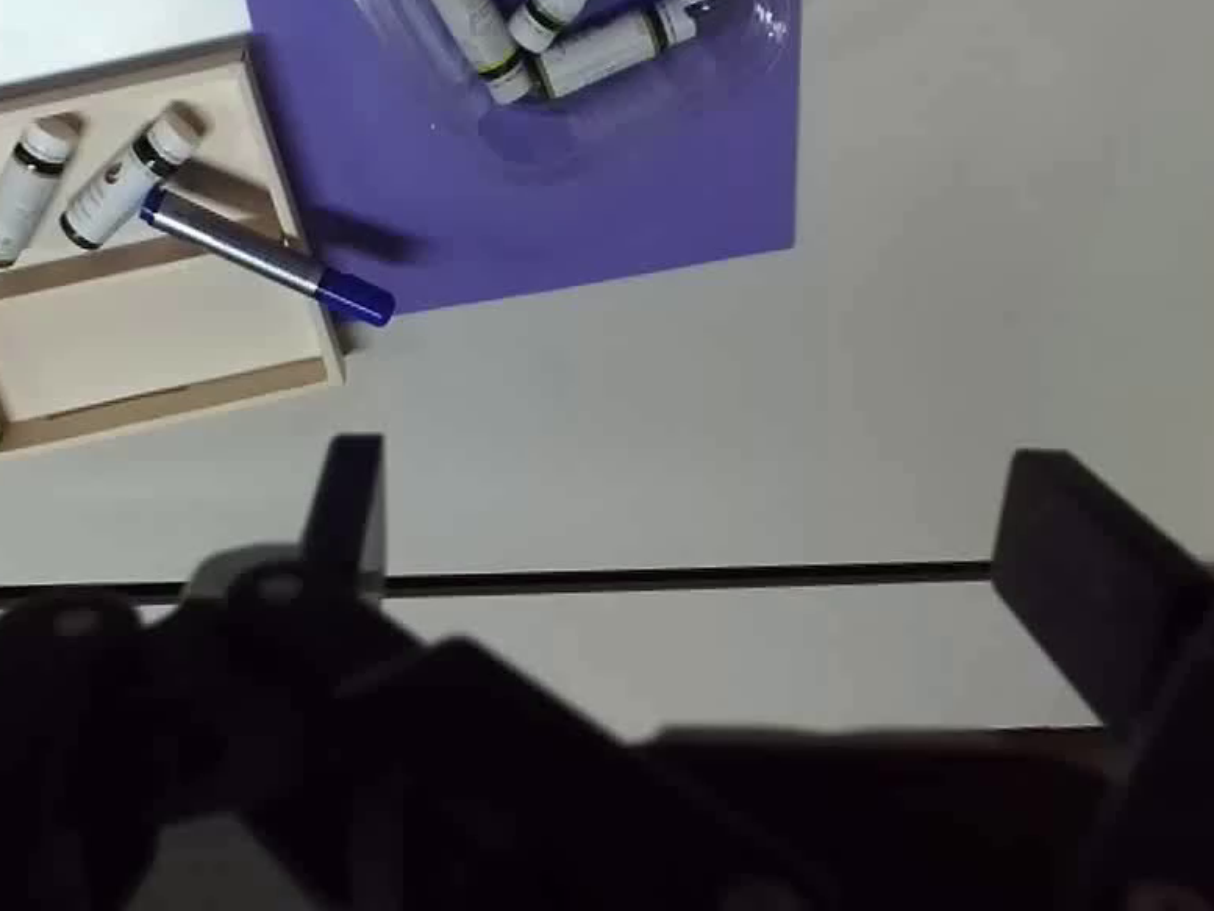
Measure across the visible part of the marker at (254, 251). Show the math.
True size: about 12.9 cm
Edge pixels: (145, 198), (391, 317)
Apparent size = sqrt((391 - 145)^2 + (317 - 198)^2) = 273 px
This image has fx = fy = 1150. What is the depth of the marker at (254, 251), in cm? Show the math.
Distance from the camera = focal length * true size / apparent size = 1150 * 12.9 / 273 = 54.3 cm
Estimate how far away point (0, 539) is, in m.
0.678
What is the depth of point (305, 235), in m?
0.580
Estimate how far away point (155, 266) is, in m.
0.566
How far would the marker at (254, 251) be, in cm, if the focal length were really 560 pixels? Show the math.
Distance from the camera = focal length * true size / apparent size = 560 * 12.9 / 273 = 26.5 cm
